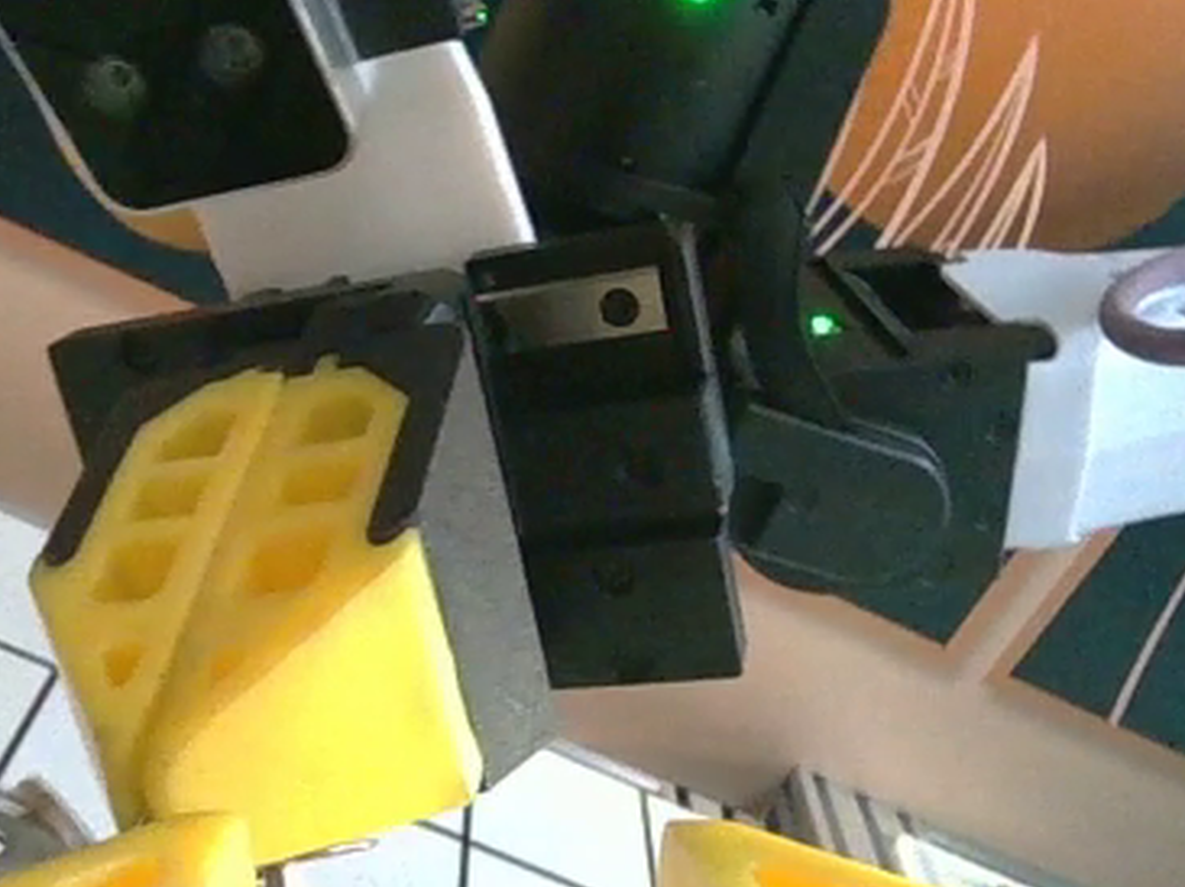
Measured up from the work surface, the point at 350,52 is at 14 inches.
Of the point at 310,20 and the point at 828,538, the point at 310,20 is higher.
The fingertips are 13 inches off the work surface.
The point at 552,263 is 13 inches above the work surface.
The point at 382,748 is 12 inches above the work surface.
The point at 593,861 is 0 inches above the work surface.
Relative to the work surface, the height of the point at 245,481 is 12 inches.
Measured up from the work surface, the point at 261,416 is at 12 inches.
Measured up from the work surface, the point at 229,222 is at 12 inches.
